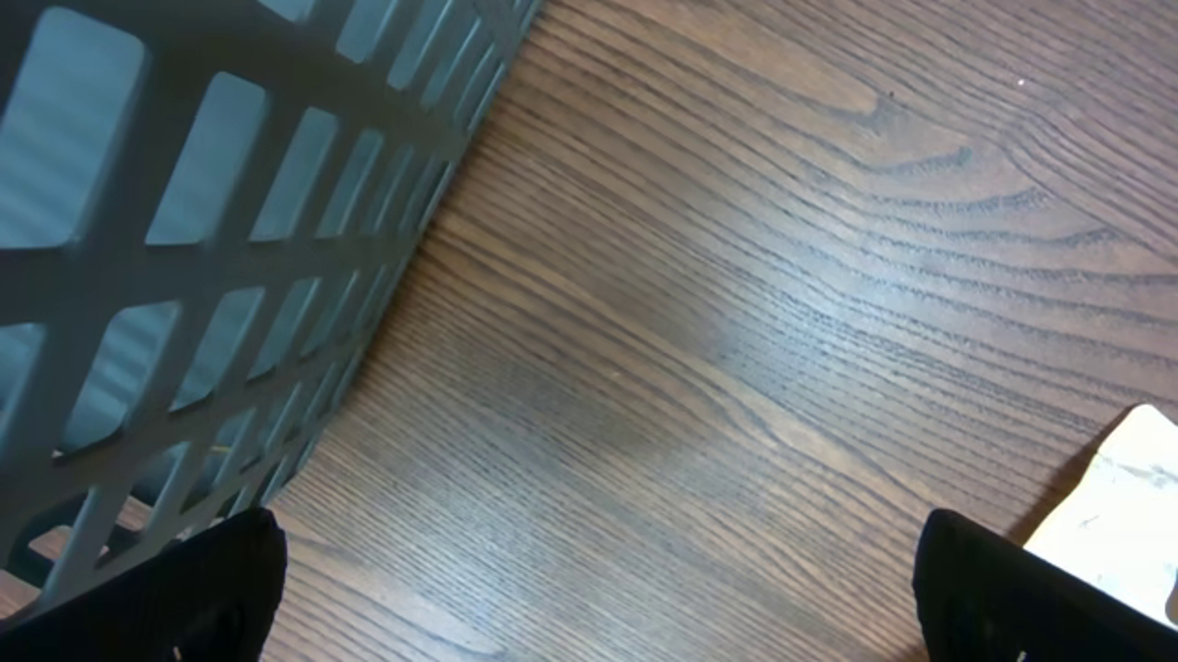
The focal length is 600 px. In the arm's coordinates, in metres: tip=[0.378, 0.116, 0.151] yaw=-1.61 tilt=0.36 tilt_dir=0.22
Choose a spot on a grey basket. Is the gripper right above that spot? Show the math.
Grey basket: at (260, 251)
Spot straight below the gripper: (625, 373)
Error right in the picture ≈ -0.065 m
Error up in the picture ≈ 0.046 m
Picture right, in the arm's axes = (cos(yaw), sin(yaw)) = (cos(-1.61), sin(-1.61)) = (-0.039, -0.999)
Picture up, in the arm's axes = (-sin(yaw), cos(yaw)) = (0.999, -0.039)
Move = error right × picture right + error up × picture up = -0.065 × (-0.039, -0.999) + 0.046 × (0.999, -0.039) = (0.048, 0.063) m
New position = tip + move = (0.378, 0.116) + (0.048, 0.063) = (0.426, 0.179) m
Length of the move = √(0.048² + 0.063²) = 0.079 m
Lined up (within 0.02 m)? 0.079 ≥ 0.02, so no
